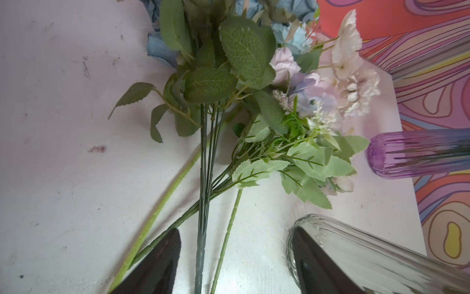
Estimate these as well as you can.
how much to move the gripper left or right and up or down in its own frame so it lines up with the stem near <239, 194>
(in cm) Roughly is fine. It's 1 centimetre to the right and 6 centimetres down in the gripper's frame.
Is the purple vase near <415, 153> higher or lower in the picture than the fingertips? In the picture, the purple vase near <415, 153> appears higher than the fingertips.
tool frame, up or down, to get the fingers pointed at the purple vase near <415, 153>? It's down.
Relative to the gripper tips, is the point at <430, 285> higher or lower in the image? The point at <430, 285> is lower in the image.
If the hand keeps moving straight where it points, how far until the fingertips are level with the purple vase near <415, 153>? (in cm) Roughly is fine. Approximately 23 centimetres.
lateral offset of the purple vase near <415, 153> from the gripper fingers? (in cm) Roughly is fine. 37 centimetres to the right, approximately.
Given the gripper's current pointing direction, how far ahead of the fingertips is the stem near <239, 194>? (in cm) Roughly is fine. 10 centimetres in the pointing direction.
